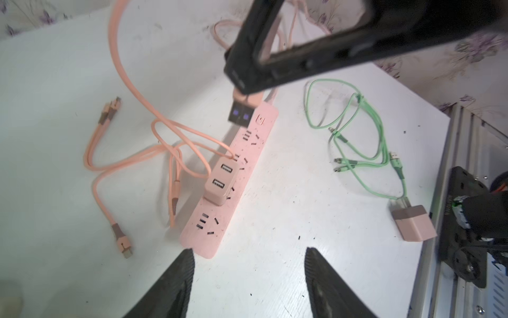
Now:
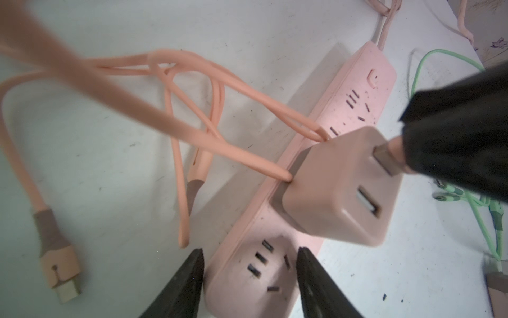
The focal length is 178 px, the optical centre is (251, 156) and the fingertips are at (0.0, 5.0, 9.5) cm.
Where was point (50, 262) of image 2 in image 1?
[120, 242]
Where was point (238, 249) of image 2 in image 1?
[191, 219]
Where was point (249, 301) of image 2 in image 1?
[199, 239]
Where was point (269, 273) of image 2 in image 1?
[207, 226]
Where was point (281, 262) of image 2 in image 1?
[213, 221]
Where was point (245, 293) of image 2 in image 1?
[196, 236]
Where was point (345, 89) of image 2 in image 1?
[242, 132]
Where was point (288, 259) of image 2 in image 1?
[216, 219]
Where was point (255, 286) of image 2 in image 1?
[201, 233]
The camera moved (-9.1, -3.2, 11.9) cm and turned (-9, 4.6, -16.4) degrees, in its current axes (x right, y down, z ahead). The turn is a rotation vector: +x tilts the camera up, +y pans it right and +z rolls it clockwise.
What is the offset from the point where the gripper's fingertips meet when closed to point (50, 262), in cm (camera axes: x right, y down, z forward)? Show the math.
Match in image 1: (120, 242)
Lens distortion: small
Corrected for the turn = (120, 242) rotated by (9, -4.6, 16.4) degrees = (88, 172)
Shift in y = 172 - 262 = -90 px
Pixels from centre = 172 - 156 = 16 px
Depth = (focal length * move down - pixels from centre * move ahead) / shift = (178 * (-3.2) - 16 * 11.9) / (-90) = (-569.6 - 190.4) / (-90) = -760 / (-90) = 8.4 cm
Right of the camera: about -9.5 cm
Down from the camera: about 4.7 cm
From the fingertips = (right, down, depth) - fingertips = (-9.5, 4.7, 8.4) - (0.0, 5.0, 9.5) = (-9.5, -0.3, -1.1) cm
Between the fingers? no
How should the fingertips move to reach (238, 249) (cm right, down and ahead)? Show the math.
Match in image 1: (191, 219)
Lens distortion: small
Corrected for the turn = (191, 219) rotated by (9, -4.6, 16.4) degrees = (166, 170)
Shift in y = 170 - 249 = -79 px
Pixels from centre = 170 - 156 = 14 px
Depth = (focal length * move down - pixels from centre * move ahead) / shift = (178 * (-3.2) - 14 * 11.9) / (-79) = (-569.6 - 166.6) / (-79) = -736.2 / (-79) = 9.3 cm
Right of the camera: about -0.7 cm
Down from the camera: about 4.5 cm
From the fingertips = (right, down, depth) - fingertips = (-0.7, 4.5, 9.3) - (0.0, 5.0, 9.5) = (-0.7, -0.5, -0.2) cm
Between the fingers? yes
